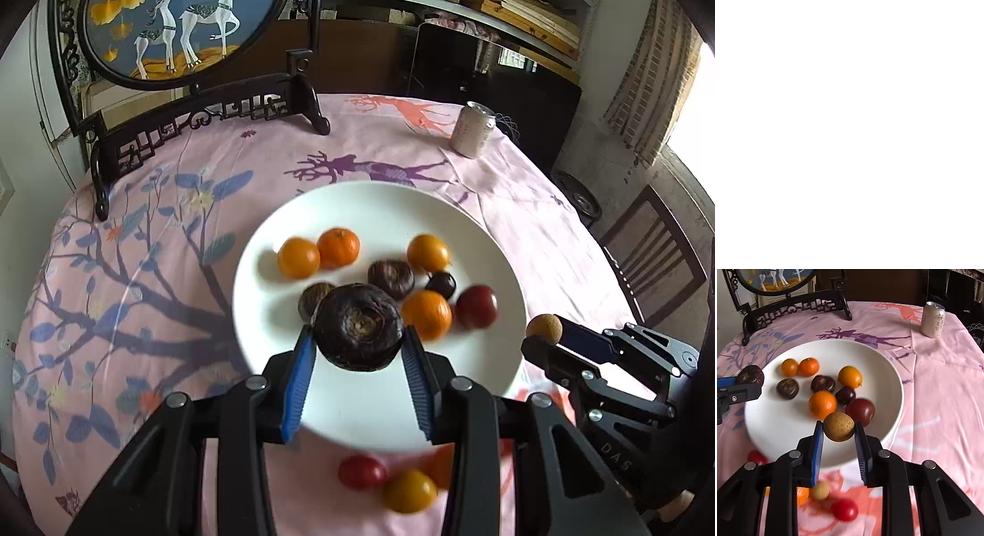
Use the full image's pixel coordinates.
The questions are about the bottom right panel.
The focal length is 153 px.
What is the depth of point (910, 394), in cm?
23.6
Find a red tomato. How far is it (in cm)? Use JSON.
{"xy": [845, 510], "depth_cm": 12.2}
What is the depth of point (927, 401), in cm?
22.2
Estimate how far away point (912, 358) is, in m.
0.283
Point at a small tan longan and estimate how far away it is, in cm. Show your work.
Pixel: (839, 426)
Edges: (823, 424), (853, 428)
Apparent span = √((853 − 823)² + (428 − 424)²) = 30 px
Actual span ≈ 2.3 cm
Depth = focal length × actual span ÷ apparent span = 153 × 2.3 ÷ 30 = 11.7 cm
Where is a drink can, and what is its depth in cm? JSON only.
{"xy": [933, 319], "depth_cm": 30.9}
